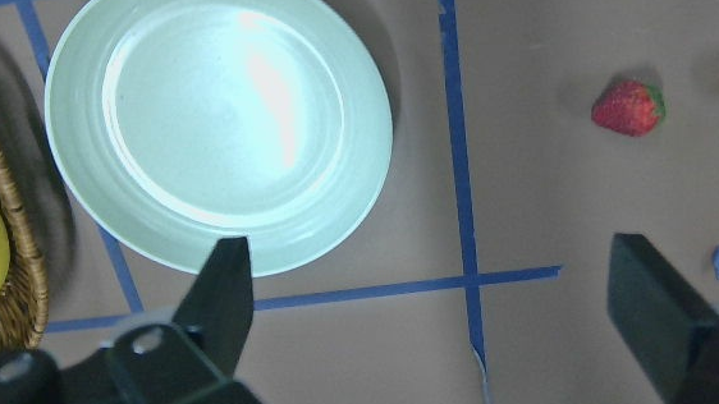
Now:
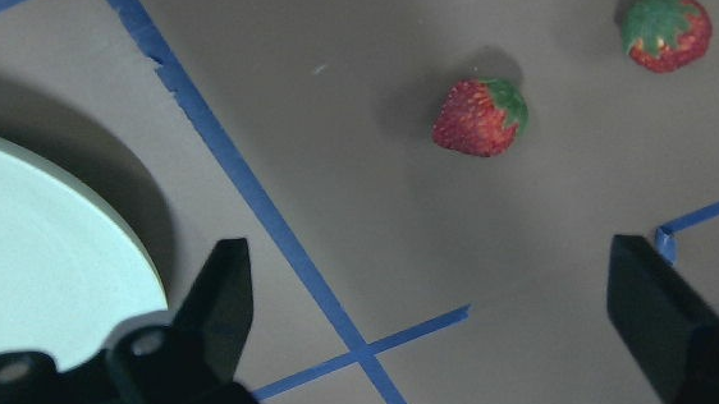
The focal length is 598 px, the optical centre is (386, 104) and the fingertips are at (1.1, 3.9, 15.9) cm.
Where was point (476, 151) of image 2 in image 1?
[626, 128]
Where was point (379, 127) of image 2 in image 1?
[558, 99]
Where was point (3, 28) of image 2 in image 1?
out of view
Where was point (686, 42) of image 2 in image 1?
out of view
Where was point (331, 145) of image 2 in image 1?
[522, 102]
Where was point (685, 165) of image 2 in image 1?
out of view
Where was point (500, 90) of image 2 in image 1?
[654, 91]
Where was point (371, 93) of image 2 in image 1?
[562, 73]
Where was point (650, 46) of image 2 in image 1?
out of view
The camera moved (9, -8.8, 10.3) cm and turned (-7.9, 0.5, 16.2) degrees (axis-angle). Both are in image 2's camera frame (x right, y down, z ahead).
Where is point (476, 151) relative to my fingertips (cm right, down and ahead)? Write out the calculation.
Same point in image 1: (626, 128)
Lens distortion: small
With the camera's turn undone = (626, 128) rotated by (7.9, -0.5, -16.2) degrees = (608, -21)
Disparity in y = -21 - 151 = -172 px
Pixels from centre = -21 - 104 = -125 px
Depth = (focal length × move down - pixels from centre × move ahead) / disparity = (598 × (-8.8) - (-125) × 10.3) / (-172) = (-5262.4 - (-1287.5)) / (-172) = -3974.9 / (-172) = 23.1 cm
Right of the camera = (x - centre x) × depth / focal length = (476 - 386) × 23.1 / 598 = 3.5 cm
Down from the camera = (y - centre y) × depth / focal length = (151 - 104) × 23.1 / 598 = 1.8 cm
Offset = (right, down, depth) - fingertips = (3.5, 1.8, 23.1) - (1.1, 3.9, 15.9) = (2.4, -2.1, 7.2) cm
Between the fingers? no
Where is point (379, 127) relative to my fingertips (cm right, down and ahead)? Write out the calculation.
Same point in image 1: (558, 99)
Lens distortion: small
With the camera's turn undone = (558, 99) rotated by (7.9, -0.5, -16.2) degrees = (535, -31)
Disparity in y = -31 - 127 = -158 px
Pixels from centre = -31 - 104 = -135 px
Depth = (focal length × move down - pixels from centre × move ahead) / disparity = (598 × (-8.8) - (-135) × 10.3) / (-158) = (-5262.4 - (-1390.5)) / (-158) = -3871.9 / (-158) = 24.5 cm
Right of the camera = (x - centre x) × depth / focal length = (379 - 386) × 24.5 / 598 = -0.3 cm
Down from the camera = (y - centre y) × depth / focal length = (127 - 104) × 24.5 / 598 = 0.9 cm
Offset = (right, down, depth) - fingertips = (-0.3, 0.9, 24.5) - (1.1, 3.9, 15.9) = (-1.4, -3.0, 8.6) cm
Between the fingers? no
